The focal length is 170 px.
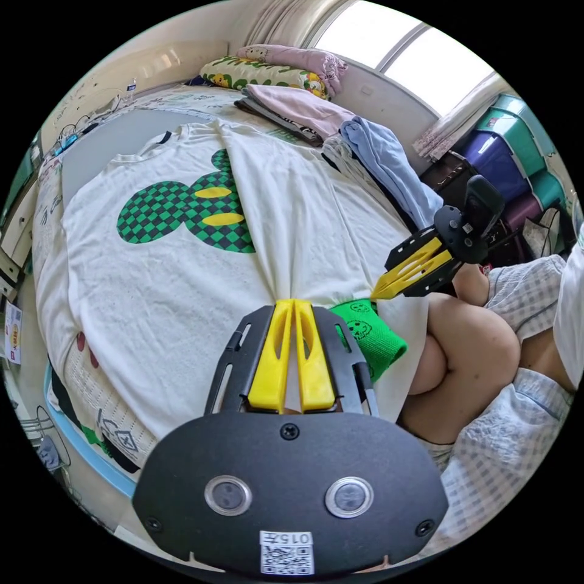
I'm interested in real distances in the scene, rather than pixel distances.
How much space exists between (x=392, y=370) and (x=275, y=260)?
252 mm

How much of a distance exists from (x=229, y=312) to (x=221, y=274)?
50 mm

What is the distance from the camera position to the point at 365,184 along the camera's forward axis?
41.3 centimetres

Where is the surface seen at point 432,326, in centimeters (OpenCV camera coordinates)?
(30.2, 6.2, 29.8)

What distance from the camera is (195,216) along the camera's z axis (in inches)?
8.43

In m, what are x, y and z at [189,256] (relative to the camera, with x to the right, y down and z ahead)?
(-0.137, -0.054, 0.193)

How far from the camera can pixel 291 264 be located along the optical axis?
0.23m

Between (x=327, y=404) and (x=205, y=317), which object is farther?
(x=205, y=317)

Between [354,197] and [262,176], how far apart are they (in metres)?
0.22

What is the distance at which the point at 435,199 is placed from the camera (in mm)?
437

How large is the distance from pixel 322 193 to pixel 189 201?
252mm

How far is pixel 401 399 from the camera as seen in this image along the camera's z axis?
0.23 meters

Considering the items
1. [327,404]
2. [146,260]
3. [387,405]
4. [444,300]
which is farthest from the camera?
[444,300]

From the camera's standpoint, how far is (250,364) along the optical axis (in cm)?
7.4

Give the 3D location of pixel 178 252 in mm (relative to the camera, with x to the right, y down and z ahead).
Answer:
(-153, -61, 190)

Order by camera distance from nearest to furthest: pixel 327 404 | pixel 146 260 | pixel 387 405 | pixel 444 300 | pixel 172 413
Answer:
pixel 327 404 < pixel 172 413 < pixel 146 260 < pixel 387 405 < pixel 444 300

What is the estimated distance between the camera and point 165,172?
0.716 feet

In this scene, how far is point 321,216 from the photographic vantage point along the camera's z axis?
27.8 centimetres

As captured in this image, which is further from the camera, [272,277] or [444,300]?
[444,300]

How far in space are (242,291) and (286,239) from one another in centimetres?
9.7

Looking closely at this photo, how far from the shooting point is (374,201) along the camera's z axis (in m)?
0.39

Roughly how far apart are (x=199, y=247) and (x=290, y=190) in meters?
0.20

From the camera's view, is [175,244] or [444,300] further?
[444,300]
